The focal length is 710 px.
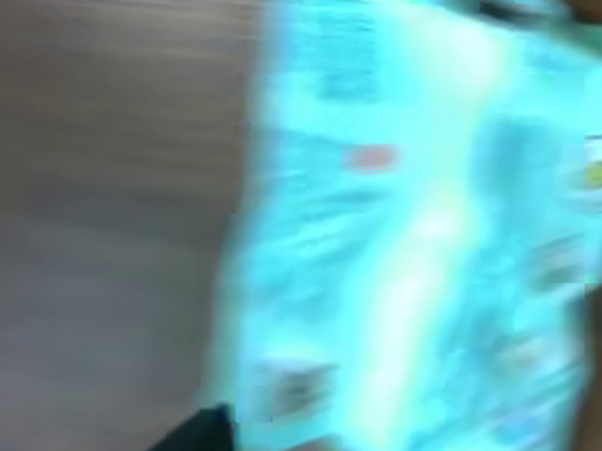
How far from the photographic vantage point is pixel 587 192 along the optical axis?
10.4cm

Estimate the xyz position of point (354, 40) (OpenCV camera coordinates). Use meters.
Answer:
(0.010, -0.032, 0.123)

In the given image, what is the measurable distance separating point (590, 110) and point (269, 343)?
3.31 inches

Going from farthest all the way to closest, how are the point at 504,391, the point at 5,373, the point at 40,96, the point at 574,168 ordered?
the point at 5,373
the point at 40,96
the point at 504,391
the point at 574,168

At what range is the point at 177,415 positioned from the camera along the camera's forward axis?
8.06 inches

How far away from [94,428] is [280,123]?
0.12 metres

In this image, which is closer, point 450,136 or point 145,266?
point 450,136

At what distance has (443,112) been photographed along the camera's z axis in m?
0.12

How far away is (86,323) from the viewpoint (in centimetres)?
20.6

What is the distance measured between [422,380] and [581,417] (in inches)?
2.08

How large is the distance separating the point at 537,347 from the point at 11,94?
14.5 cm

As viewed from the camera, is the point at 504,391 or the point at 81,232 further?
the point at 81,232

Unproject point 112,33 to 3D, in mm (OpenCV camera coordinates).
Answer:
(-43, -45, 175)

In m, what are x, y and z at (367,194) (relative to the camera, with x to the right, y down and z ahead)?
(0.013, -0.006, 0.133)

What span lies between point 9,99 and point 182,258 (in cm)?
5.9

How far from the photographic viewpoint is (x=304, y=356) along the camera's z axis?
151 mm

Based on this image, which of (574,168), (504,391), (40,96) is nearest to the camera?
(574,168)

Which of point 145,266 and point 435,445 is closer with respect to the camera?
point 435,445

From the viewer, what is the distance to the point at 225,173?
17.5 cm

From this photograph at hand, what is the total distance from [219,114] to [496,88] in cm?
8.1

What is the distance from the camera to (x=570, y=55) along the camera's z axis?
0.10 meters

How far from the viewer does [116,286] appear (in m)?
0.20

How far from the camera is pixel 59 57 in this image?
0.18 metres
